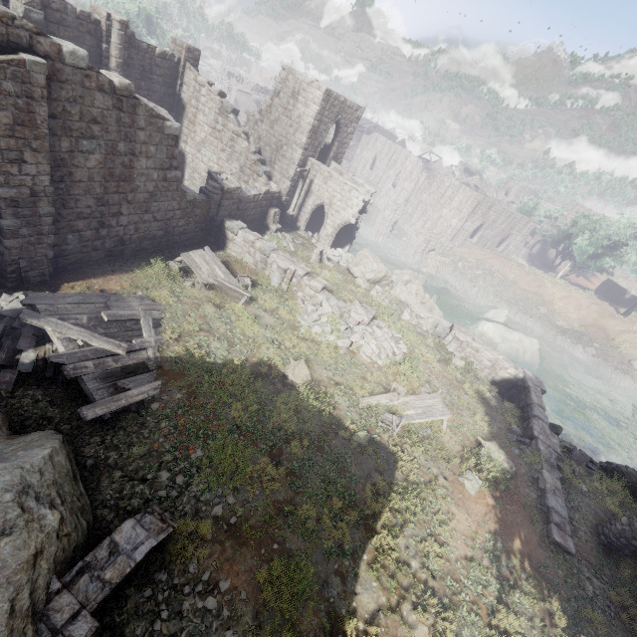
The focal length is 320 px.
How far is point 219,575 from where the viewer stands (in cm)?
659

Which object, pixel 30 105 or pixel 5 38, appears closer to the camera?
pixel 5 38

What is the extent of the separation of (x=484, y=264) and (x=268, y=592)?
154 feet

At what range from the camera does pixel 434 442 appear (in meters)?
11.8

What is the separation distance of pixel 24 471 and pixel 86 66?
10.5m

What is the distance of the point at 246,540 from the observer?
7.26m

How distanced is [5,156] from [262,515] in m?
11.5

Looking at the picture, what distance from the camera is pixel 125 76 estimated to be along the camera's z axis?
18594 mm

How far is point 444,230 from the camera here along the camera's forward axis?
147 ft

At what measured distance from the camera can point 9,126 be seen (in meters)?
8.20

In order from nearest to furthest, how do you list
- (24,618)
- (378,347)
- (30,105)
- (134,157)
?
(24,618) → (30,105) → (134,157) → (378,347)

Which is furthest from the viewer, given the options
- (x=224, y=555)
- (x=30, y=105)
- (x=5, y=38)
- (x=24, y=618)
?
(x=30, y=105)

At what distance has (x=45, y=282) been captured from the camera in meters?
11.3

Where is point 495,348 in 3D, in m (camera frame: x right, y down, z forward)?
(16.34, 2.81, 29.45)

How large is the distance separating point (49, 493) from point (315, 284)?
12.7 m

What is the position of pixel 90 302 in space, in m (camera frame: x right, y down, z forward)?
(-7.07, -0.51, 9.86)

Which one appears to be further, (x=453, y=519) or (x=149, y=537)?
(x=453, y=519)

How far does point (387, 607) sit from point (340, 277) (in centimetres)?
1635

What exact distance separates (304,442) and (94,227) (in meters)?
11.2

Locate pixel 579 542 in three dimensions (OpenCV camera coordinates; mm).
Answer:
(8722, 7493, 10633)

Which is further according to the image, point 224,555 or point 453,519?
point 453,519

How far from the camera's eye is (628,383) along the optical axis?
3241cm

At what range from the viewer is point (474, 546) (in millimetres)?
9133
